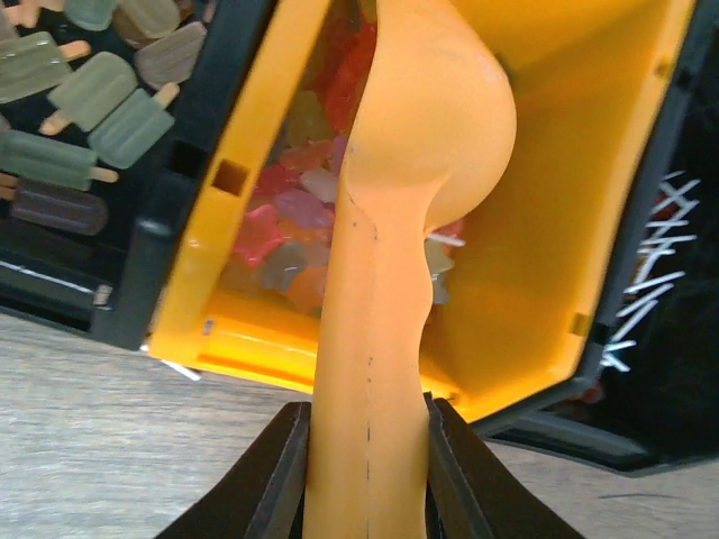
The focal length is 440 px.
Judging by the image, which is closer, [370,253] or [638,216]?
[370,253]

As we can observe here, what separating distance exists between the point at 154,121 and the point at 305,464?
0.134 m

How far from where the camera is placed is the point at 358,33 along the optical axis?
0.162 meters

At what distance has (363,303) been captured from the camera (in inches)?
3.22

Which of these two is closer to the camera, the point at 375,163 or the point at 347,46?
the point at 375,163

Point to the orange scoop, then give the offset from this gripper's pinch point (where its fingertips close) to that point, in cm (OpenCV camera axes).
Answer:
(416, 124), offset (1.1, -6.5, -0.2)

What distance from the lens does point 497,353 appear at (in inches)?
5.76

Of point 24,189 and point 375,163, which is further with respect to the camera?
point 24,189

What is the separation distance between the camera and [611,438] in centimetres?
17.8

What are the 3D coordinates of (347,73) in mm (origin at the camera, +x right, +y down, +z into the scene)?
(-4, -73, 163)

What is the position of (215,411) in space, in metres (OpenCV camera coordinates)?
(-0.058, 0.058, 0.178)

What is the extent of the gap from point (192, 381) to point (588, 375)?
14.1 cm

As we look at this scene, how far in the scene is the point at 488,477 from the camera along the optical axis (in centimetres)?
5.9

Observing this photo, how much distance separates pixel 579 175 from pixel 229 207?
106 mm

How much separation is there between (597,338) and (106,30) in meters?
0.186

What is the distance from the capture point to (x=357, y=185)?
0.284ft

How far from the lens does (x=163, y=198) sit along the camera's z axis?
0.328 ft

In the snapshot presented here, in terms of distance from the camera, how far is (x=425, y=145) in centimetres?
9.3

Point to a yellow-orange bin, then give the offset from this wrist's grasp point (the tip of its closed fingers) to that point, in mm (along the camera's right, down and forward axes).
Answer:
(563, 202), offset (64, -56, 45)
